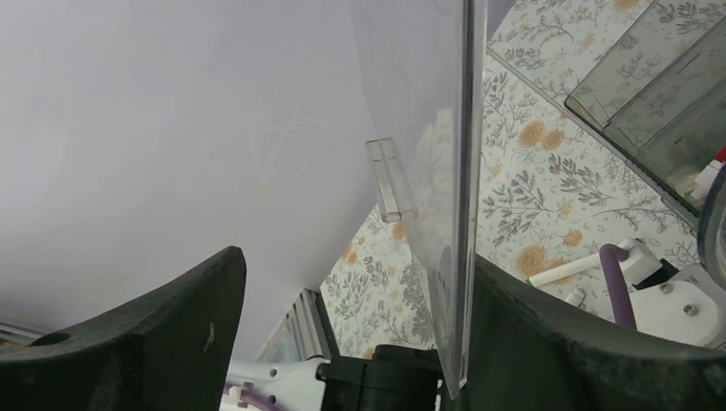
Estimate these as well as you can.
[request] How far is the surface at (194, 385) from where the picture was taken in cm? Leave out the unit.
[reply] 10.0
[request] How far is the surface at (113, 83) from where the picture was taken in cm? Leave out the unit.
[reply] 70.6
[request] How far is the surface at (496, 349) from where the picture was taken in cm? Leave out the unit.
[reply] 10.0
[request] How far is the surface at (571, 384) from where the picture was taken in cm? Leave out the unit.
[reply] 6.7
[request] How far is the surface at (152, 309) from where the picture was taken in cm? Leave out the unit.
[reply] 8.9
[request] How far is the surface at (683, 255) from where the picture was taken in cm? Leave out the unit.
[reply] 39.8
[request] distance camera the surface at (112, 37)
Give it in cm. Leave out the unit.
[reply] 67.7
